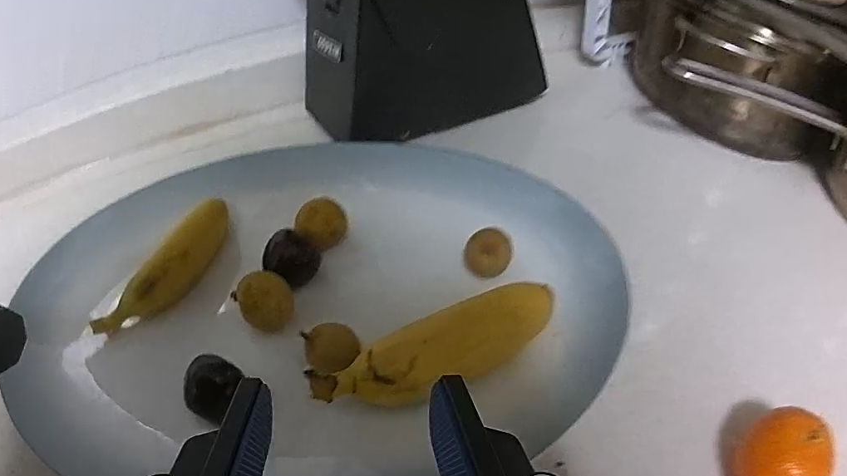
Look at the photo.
A tool is carried from the small brown-green round fruit at (265, 301) straight over to the black knife block at (422, 38). Does it head right or left in the picture?
Answer:
Right
A mislabeled point sits on the small brown-green round fruit at (265, 301) although it was supposed to mark the black knife block at (422, 38). Is the mistake an offset to the right or left?
Answer:
Left
